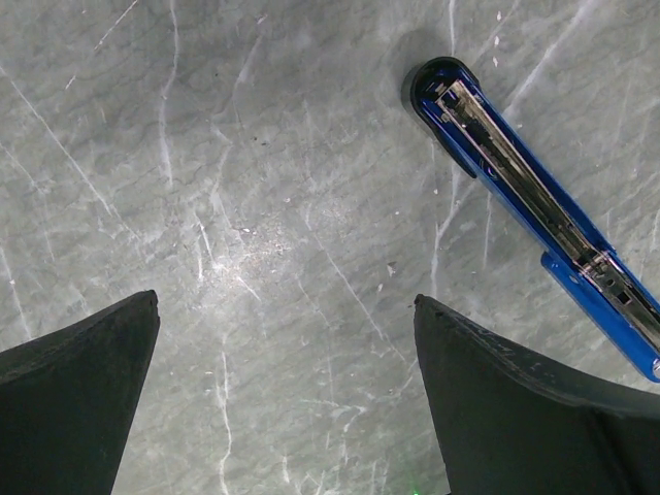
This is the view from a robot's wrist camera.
the spot at column 80, row 387 camera distance - 95mm
the spot at column 104, row 228 depth from viewpoint - 220mm
the spot at column 516, row 459 distance from lens - 81mm
dist the spot at column 501, row 213 to the spot at column 130, row 56 - 203mm
the spot at column 34, row 415 distance from the spot at column 516, row 459 - 88mm
distance camera to the spot at column 34, row 415 - 78mm
sensor-to-spot at column 501, row 213 distance - 252mm
